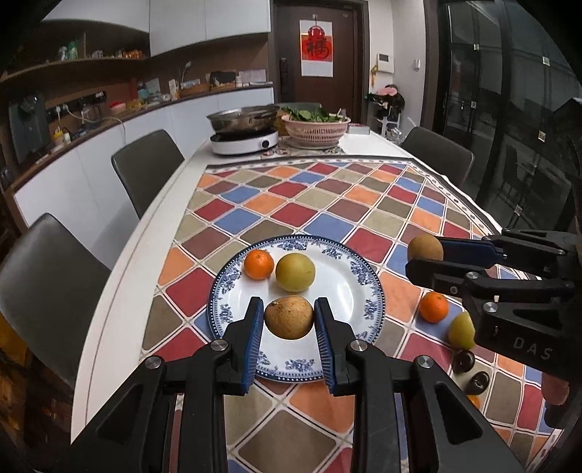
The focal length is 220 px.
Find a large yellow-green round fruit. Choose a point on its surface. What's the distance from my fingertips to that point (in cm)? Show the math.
Where the fingertips would meet: pixel (288, 305), depth ≈ 13.1 cm
Large yellow-green round fruit: pixel (295, 270), depth ≈ 25.8 cm
Forward = object depth - fingertip depth = 25.8 - 13.1 = 12.7 cm
Right of the fingertips ≈ 0.9 cm
Down from the fingertips ≈ -0.9 cm
Distance = √(forward² + right² + down²) = √(12.7² + 0.9² + (-0.9)²) = 12.8 cm
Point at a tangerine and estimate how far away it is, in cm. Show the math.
Pixel: (259, 265)
Opposite edges: (258, 249), (258, 279)
Span in the image = 279 - 249 = 30 px
Physical span ≈ 3.9 cm
Depth = focal length · physical span / span in the image = 220 · 3.9 / 30 = 28.6 cm
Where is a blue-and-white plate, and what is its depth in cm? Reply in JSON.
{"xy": [346, 279], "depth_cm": 28.9}
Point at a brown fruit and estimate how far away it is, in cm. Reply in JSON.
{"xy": [423, 245], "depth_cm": 12.4}
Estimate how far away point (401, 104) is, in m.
1.590
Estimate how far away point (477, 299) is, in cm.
7.9
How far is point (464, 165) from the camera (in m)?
0.548
